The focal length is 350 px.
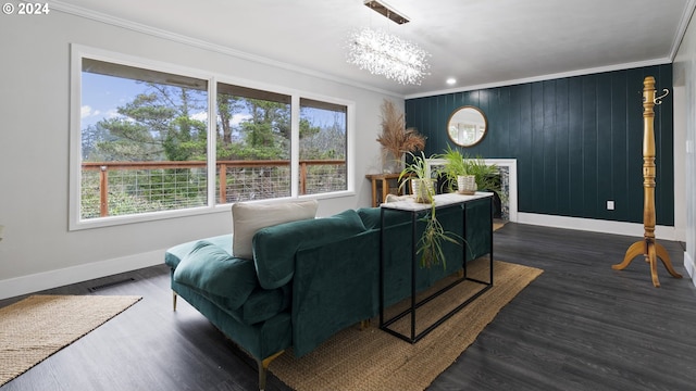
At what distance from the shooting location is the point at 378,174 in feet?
21.7

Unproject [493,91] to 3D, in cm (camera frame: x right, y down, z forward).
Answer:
(253, -181, 615)

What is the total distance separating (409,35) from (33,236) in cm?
397

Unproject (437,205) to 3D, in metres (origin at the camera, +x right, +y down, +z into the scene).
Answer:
(0.59, 0.07, 2.33)

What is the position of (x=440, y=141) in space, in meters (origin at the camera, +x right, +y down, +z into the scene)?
(1.81, -1.05, 6.88)

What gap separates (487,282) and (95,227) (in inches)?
143

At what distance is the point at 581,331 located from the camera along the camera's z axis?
88.5 inches

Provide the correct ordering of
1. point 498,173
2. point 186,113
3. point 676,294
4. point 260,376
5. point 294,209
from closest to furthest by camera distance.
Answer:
point 260,376 → point 294,209 → point 676,294 → point 186,113 → point 498,173

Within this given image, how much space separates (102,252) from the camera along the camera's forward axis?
3395 millimetres

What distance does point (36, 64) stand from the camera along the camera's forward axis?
2.96 metres

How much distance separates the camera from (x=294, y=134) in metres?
5.16

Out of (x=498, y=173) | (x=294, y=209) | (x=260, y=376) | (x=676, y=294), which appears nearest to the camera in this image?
(x=260, y=376)

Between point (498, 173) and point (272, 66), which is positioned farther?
point (498, 173)

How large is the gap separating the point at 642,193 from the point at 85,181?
266 inches

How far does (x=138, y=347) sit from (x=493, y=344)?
82.6 inches

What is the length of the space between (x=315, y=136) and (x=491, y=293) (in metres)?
3.70

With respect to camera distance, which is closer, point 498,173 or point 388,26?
point 388,26

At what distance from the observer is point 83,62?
10.8 feet

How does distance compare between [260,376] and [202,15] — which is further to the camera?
[202,15]

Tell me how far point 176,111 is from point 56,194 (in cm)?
143

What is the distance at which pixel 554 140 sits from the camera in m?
5.57

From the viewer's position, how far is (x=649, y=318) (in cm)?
242

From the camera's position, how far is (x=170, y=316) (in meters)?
2.50
